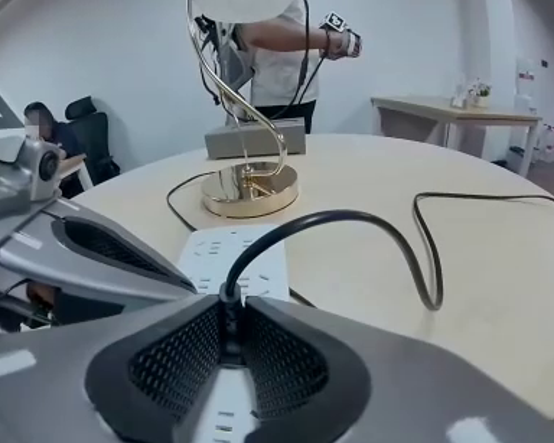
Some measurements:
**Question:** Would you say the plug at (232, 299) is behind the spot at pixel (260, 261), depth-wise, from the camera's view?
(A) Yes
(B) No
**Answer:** (B) No

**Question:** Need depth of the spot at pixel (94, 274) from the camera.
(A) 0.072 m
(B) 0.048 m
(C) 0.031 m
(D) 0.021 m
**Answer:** (A) 0.072 m

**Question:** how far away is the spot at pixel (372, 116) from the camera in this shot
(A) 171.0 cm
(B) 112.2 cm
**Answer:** (A) 171.0 cm

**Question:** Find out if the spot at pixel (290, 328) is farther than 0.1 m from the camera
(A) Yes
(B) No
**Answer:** (B) No

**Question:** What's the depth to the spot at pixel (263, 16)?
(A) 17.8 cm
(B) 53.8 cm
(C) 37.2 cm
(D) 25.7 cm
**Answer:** (A) 17.8 cm

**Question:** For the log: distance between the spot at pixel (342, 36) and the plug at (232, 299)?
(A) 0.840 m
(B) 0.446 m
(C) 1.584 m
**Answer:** (A) 0.840 m

